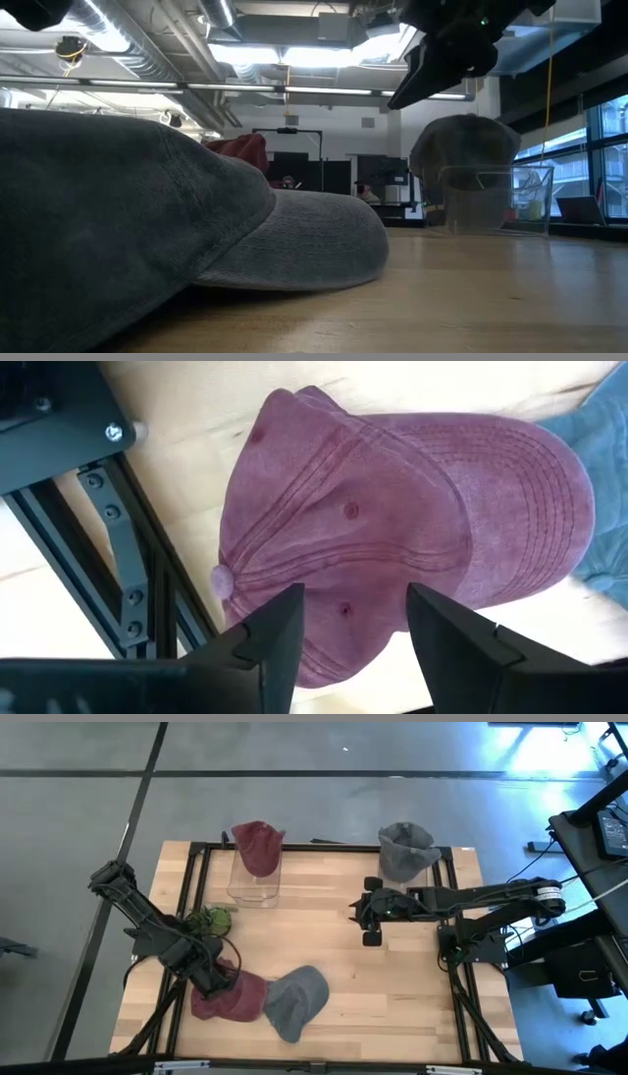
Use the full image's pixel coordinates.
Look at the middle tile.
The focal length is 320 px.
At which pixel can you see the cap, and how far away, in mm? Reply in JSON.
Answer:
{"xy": [412, 517], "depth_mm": 154}

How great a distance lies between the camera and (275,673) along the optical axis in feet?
0.24

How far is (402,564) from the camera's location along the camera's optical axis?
162 mm

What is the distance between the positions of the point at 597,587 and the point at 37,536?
423 mm

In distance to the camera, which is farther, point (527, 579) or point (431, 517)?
point (527, 579)

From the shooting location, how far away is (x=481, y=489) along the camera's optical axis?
0.574 ft

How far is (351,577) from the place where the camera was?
0.533 feet

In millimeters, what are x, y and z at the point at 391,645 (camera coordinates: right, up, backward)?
(64, -91, -274)

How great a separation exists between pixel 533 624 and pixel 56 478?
0.38m

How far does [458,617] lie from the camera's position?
2.94 inches

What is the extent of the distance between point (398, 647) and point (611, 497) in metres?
0.19

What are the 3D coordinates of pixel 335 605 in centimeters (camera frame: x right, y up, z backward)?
(1.0, -3.4, -16.7)

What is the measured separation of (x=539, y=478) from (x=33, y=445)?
0.29 metres

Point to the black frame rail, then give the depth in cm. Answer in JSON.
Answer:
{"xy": [128, 548], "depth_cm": 19.7}

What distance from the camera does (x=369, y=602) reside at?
0.551ft

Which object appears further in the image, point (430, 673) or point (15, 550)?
point (15, 550)

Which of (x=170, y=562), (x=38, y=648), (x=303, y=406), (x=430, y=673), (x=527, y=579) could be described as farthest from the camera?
(x=38, y=648)

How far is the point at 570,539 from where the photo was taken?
188 mm

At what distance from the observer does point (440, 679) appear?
0.07 meters
